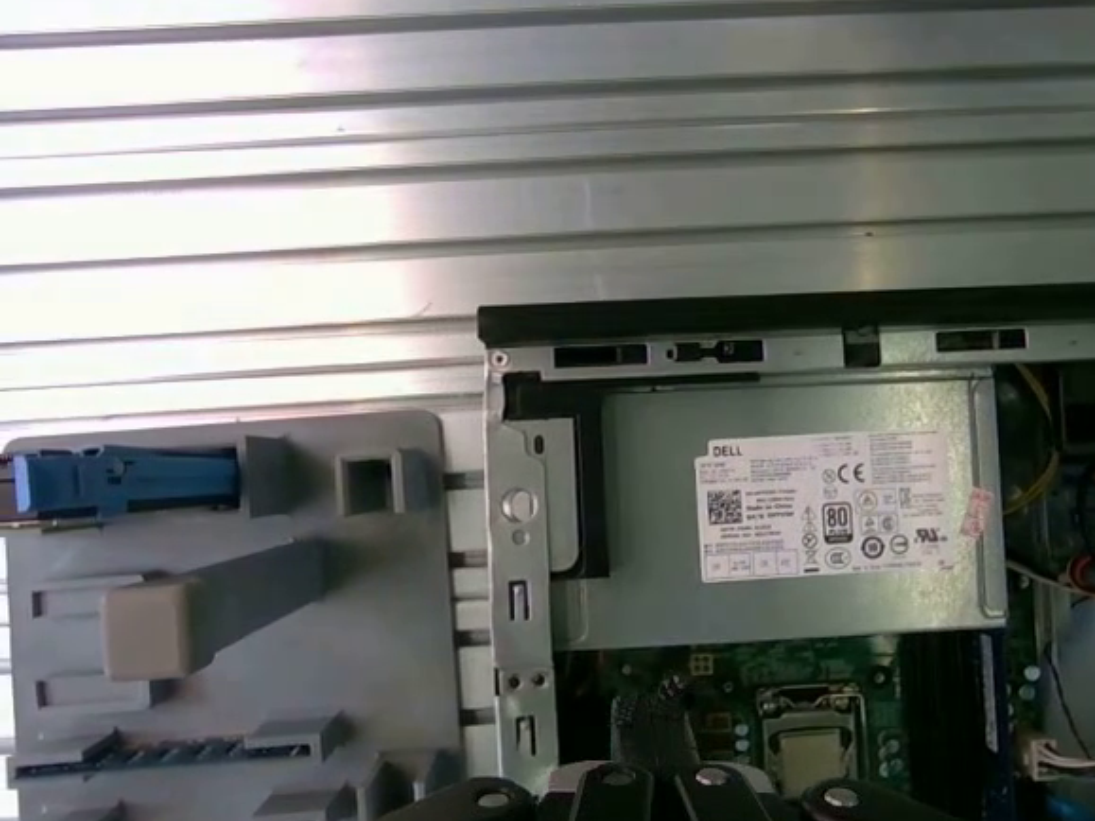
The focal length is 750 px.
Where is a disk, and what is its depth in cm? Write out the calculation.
Pixel: (123, 483)
Edges: (124, 447), (124, 513)
Apparent size = 513 - 447 = 66 px
Real size ~ 2.3 cm
Depth = focal length * real size / apparent size = 750 * 2.3 / 66 = 26.1 cm
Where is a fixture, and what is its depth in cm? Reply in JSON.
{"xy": [225, 615], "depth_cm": 26.5}
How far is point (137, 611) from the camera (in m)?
0.232
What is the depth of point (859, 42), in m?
0.390
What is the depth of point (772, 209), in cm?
38.7
